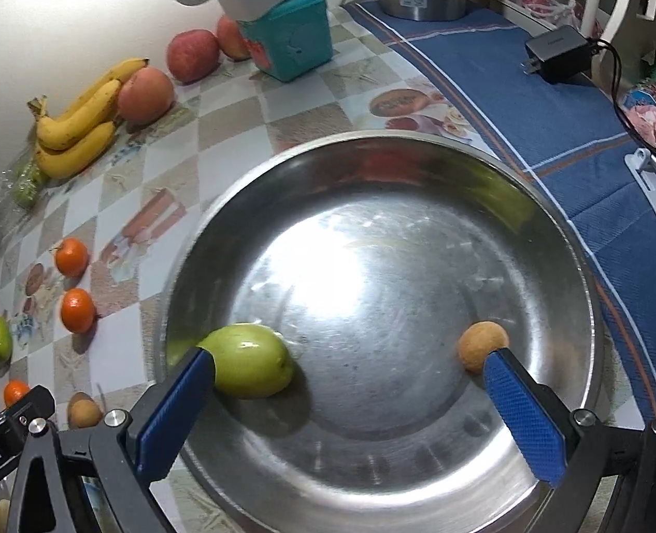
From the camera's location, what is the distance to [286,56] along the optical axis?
0.259 metres

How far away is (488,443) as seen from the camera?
0.128m

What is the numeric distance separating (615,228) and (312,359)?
0.226 m

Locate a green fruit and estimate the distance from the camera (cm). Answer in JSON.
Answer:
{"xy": [250, 361], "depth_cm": 13.9}

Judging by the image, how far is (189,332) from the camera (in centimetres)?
16.8

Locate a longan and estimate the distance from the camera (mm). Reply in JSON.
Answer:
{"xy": [480, 345], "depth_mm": 131}

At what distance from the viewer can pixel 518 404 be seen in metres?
0.076

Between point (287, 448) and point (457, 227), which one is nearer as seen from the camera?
point (287, 448)

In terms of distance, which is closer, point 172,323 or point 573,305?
point 573,305

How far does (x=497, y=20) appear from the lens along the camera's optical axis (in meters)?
0.297

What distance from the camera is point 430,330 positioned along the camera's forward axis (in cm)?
16.2

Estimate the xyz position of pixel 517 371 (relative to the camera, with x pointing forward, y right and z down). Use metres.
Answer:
(0.084, 0.060, 0.034)

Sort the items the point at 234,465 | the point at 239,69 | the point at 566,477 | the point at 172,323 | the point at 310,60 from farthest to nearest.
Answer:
the point at 239,69 > the point at 310,60 > the point at 172,323 > the point at 234,465 > the point at 566,477

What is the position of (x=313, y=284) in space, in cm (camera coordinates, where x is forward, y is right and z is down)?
(18.7, -0.8, 1.1)

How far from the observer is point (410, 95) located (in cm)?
24.1

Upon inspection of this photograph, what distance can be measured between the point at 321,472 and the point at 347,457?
17 millimetres

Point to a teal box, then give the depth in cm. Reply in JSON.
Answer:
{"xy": [292, 38], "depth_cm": 24.5}

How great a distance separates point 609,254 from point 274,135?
0.273 metres

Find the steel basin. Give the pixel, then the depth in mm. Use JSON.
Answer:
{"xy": [375, 143], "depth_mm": 185}

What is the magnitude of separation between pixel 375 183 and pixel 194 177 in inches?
6.14

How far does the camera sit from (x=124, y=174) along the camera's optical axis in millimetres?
280
